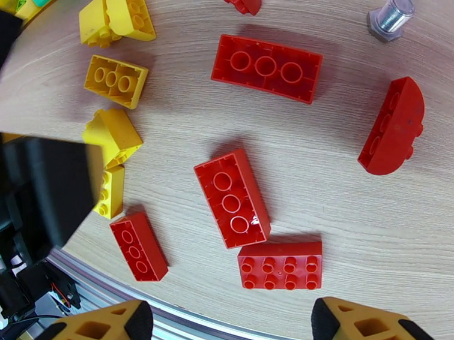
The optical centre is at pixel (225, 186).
(1) The camera defines the axes x right, y up, z backward. What's the position of the silver bolt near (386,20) relative to it in centimetres?
Solution: (9.4, 10.0, -9.8)
